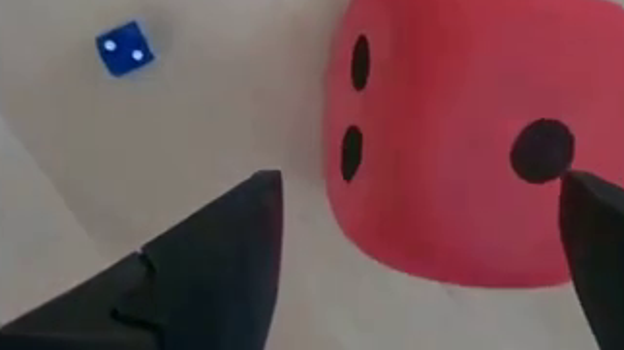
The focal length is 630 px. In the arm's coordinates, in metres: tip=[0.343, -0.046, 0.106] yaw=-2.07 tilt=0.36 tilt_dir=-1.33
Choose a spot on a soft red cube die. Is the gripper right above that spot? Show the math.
Soft red cube die: at (493, 126)
Spot straight below the gripper: (323, 114)
Error right in the picture ≈ 0.032 m
Error up in the picture ≈ 0.005 m
Picture right, in the arm's axes = (cos(yaw), sin(yaw)) = (cos(-2.07), sin(-2.07)) = (-0.479, -0.878)
Picture up, in the arm's axes = (-sin(yaw), cos(yaw)) = (0.878, -0.479)
Move = error right × picture right + error up × picture up = 0.032 × (-0.479, -0.878) + 0.005 × (0.878, -0.479) = (-0.011, -0.030) m
Target = tip + move = (0.343, -0.046) + (-0.011, -0.030) = (0.332, -0.076) m
Distance to move = √((-0.011)² + (-0.030)²) = 0.032 m
Lined up (within 0.02 m)? 0.032 ≥ 0.02, so no
